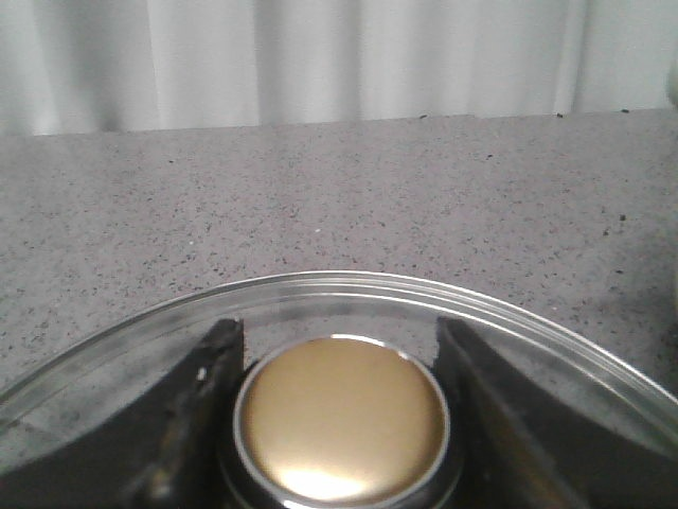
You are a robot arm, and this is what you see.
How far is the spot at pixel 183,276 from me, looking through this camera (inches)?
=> It's about 11in away.
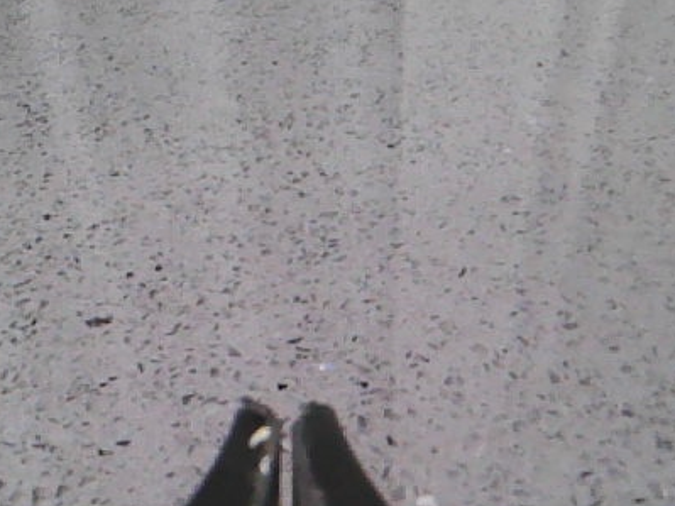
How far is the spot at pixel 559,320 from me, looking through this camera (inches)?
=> It's about 8in away.
